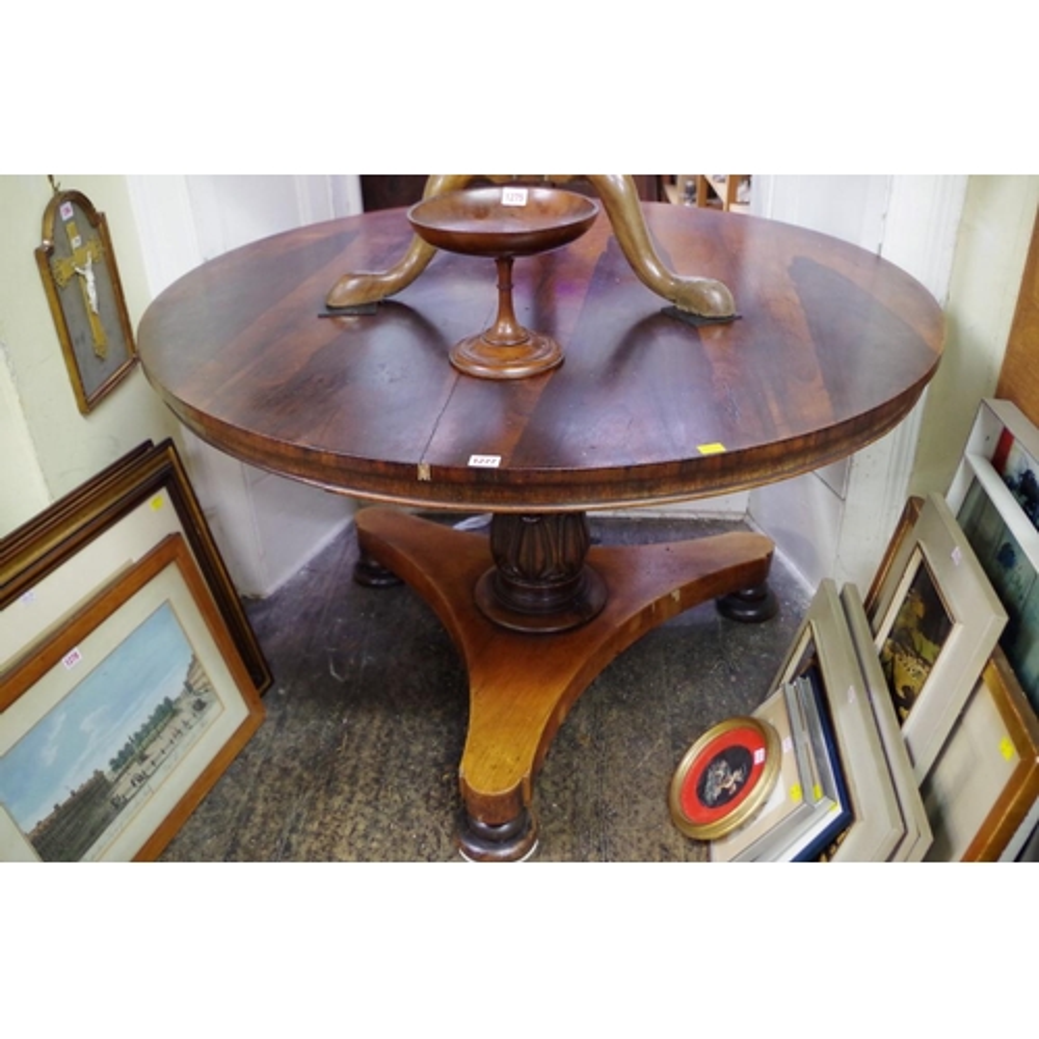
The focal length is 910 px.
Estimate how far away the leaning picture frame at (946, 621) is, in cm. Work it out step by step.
Opposite edges: (935, 495), (919, 784)
Actual size ≈ 37.2 cm
Apparent size = √((935 − 919)² + (784 − 495)²) = 289 px
Depth = focal length × actual size / apparent size = 910 × 37.2 / 289 = 117.1 cm
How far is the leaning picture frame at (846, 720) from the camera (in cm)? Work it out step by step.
Opposite edges: (812, 598), (889, 858)
Actual size ≈ 35.9 cm
Apparent size = √((889 − 812)² + (858 − 598)²) = 271 px
Depth = focal length × actual size / apparent size = 910 × 35.9 / 271 = 120.5 cm
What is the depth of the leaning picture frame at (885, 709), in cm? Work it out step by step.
Opposite edges: (854, 585), (906, 861)
Actual size ≈ 35.0 cm
Apparent size = √((906 − 854)² + (861 − 585)²) = 281 px
Depth = focal length × actual size / apparent size = 910 × 35.0 / 281 = 113.3 cm
